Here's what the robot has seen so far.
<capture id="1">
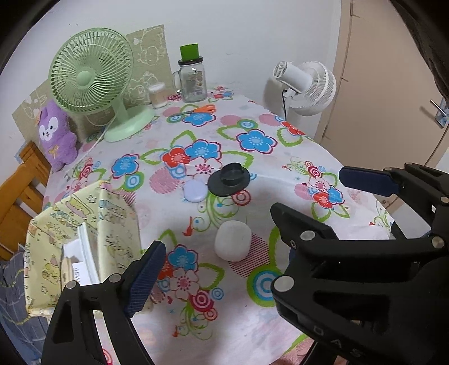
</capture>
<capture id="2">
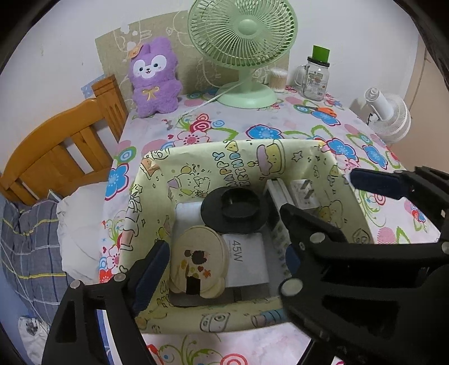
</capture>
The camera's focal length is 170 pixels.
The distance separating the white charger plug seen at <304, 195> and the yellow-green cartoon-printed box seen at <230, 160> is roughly 8.9 centimetres.
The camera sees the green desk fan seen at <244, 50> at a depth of 24.2 centimetres.
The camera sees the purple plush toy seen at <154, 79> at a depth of 32.0 centimetres.
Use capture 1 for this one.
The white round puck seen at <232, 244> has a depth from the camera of 20.7 centimetres.
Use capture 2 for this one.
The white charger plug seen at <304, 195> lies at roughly 17.6 centimetres from the camera.
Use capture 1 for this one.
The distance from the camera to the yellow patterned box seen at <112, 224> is 15.9 centimetres.
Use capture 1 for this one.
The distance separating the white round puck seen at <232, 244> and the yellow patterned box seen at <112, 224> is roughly 14.4 centimetres.
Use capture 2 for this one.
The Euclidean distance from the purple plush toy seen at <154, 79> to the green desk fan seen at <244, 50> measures 22.2 centimetres.
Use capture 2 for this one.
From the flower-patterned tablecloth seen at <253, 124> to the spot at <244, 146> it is 21.7 centimetres.
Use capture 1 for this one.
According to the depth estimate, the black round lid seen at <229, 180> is 26.6 centimetres from the camera.
